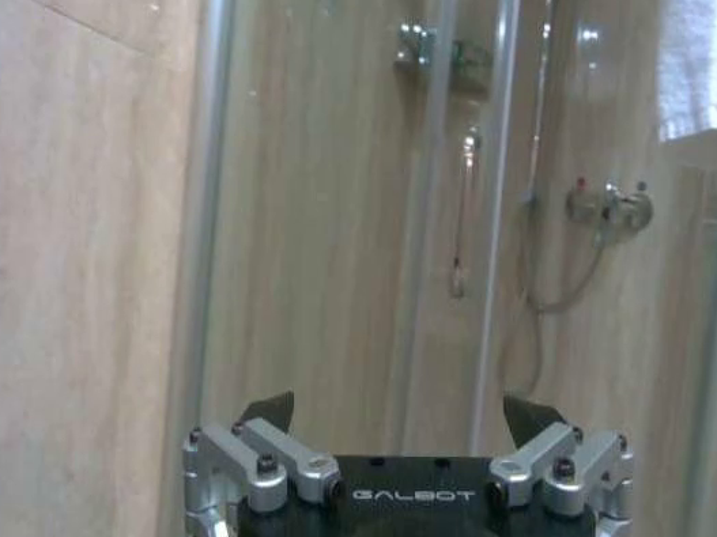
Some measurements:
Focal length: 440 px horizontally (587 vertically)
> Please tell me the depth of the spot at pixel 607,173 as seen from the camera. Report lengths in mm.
1145 millimeters
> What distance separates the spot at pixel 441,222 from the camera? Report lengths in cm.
51.8 centimeters
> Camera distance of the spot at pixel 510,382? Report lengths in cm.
123.1 centimeters
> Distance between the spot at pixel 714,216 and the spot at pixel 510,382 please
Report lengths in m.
0.575 meters
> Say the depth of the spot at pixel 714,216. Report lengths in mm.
992 millimeters
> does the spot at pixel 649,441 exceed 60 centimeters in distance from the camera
Yes
